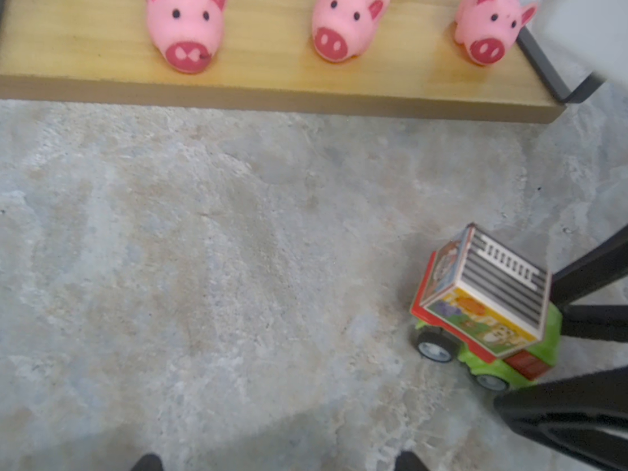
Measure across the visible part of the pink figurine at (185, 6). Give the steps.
Actual span ≈ 3.1 cm
Edges: (146, 13), (225, 1)
Apparent span = √((225 - 146)² + (13 - 1)²) = 80 px
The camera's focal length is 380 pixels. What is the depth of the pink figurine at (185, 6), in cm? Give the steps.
Distance from the camera = focal length · actual span / apparent span = 380 · 3.1 / 80 = 14.7 cm
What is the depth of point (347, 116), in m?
0.188
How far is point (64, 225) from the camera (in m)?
0.133
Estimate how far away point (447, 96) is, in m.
0.193
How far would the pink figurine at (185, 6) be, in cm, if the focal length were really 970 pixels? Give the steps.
Distance from the camera = focal length · actual span / apparent span = 970 · 3.1 / 80 = 37.6 cm
